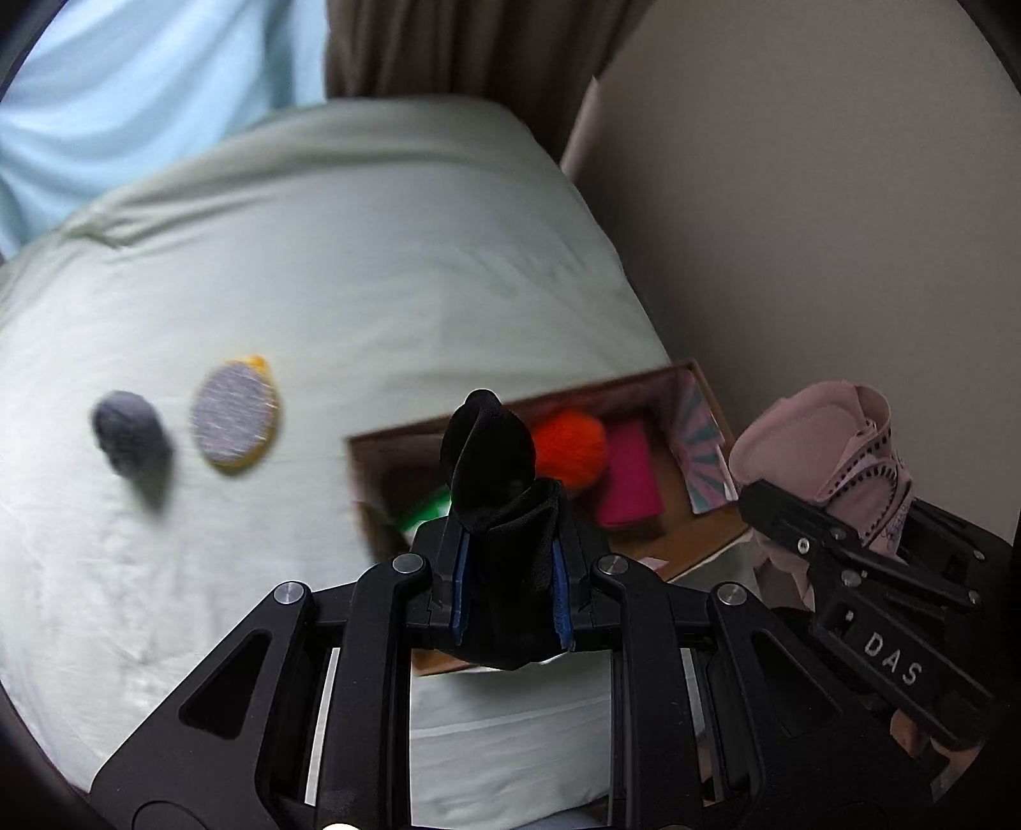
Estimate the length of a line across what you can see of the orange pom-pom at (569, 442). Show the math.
Real span ≈ 7.0 cm
Endpoints: (565, 408), (577, 494)
Apparent span = sqrt((577 - 565)^2 + (494 - 408)^2) = 87 px
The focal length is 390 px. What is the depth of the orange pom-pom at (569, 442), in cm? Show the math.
Depth = focal length * real span / apparent span = 390 * 7.0 / 87 = 31.4 cm
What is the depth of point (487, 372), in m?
0.388
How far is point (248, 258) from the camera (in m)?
0.377
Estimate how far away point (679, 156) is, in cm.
45.8
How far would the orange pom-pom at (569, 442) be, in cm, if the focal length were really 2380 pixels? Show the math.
Depth = focal length * real span / apparent span = 2380 * 7.0 / 87 = 191.5 cm
